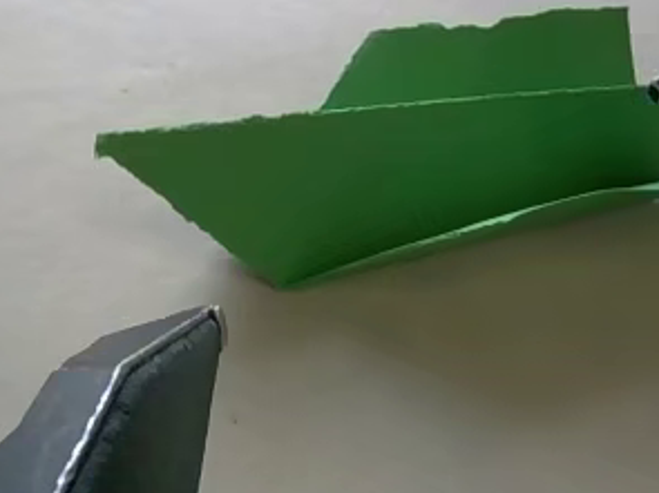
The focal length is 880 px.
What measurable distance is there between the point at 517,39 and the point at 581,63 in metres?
0.019

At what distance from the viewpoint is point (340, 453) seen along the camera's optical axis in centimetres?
16.5

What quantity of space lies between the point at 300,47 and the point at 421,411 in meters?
0.114

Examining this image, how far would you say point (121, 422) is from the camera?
7.4cm

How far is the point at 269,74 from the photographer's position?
23.5cm

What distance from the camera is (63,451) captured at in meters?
0.069

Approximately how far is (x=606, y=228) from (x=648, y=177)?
19 mm

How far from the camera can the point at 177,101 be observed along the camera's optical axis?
8.77 inches

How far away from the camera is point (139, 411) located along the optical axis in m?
0.078

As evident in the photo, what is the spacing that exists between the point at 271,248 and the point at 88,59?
78 mm

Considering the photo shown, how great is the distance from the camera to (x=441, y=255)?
203 mm

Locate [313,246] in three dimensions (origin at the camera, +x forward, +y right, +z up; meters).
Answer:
(0.188, -0.003, 0.000)

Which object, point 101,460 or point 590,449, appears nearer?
point 101,460

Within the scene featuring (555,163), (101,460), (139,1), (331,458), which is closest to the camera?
(101,460)

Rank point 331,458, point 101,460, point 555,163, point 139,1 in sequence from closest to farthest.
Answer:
point 101,460
point 331,458
point 555,163
point 139,1

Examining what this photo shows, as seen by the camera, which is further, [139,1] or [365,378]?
[139,1]

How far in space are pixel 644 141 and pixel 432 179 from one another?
0.059 metres

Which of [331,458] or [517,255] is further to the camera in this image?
[517,255]

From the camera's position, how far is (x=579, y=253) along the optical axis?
0.682 ft

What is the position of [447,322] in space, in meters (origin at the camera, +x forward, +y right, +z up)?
(0.190, 0.026, -0.016)

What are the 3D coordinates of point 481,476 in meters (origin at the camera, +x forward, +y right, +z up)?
(0.165, 0.029, -0.044)

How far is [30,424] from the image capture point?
2.88 inches

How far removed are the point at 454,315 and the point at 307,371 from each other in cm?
3.6
